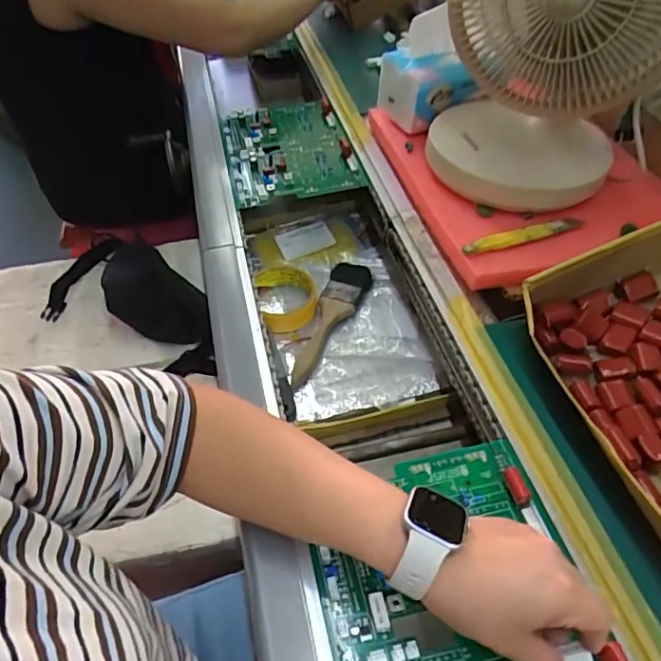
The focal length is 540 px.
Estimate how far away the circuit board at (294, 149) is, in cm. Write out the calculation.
Edge pixels: (228, 168), (351, 145)
Actual size across the line of sight ≈ 17.7 cm
Apparent size = √((351 − 228)² + (168 − 145)²) = 125 px
Distance = focal length × actual size / apparent size = 540 × 17.7 / 125 = 76.5 cm
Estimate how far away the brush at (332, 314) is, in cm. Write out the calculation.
Edge pixels: (367, 266), (290, 387)
Actual size across the line of sight ≈ 17.3 cm
Apparent size = √((367 − 290)² + (387 − 266)²) = 143 px
Distance = focal length × actual size / apparent size = 540 × 17.3 / 143 = 65.3 cm
